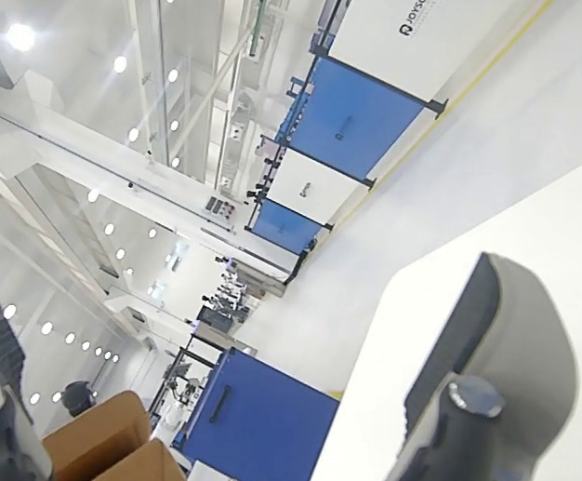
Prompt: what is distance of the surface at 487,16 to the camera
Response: ~3.31 m

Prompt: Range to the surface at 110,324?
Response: ~6.20 m

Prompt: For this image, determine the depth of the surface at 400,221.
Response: ~3.71 m

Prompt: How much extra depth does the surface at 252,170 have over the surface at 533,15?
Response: ~3.05 m

